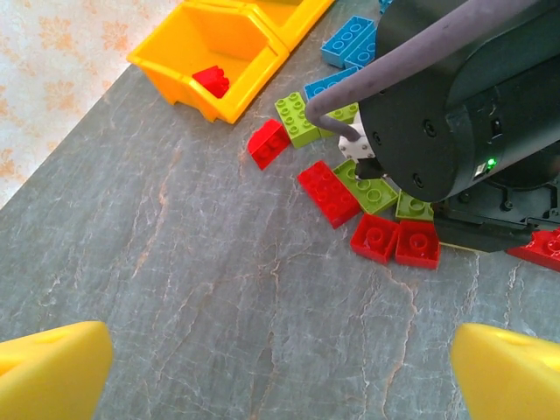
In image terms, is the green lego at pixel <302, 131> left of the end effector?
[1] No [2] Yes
[1] No
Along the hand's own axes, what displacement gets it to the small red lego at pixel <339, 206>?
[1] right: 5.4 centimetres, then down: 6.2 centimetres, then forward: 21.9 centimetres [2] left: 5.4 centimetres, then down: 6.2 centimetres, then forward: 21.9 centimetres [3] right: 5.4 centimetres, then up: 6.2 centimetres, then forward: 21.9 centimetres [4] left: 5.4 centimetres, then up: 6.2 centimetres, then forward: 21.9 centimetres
[1] right: 5.4 centimetres, then down: 6.2 centimetres, then forward: 21.9 centimetres
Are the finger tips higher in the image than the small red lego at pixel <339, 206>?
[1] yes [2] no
[2] no
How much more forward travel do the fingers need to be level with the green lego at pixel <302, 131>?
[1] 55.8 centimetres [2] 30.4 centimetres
[2] 30.4 centimetres
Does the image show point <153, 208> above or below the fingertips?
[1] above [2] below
[1] above
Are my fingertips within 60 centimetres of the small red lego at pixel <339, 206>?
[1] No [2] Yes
[2] Yes
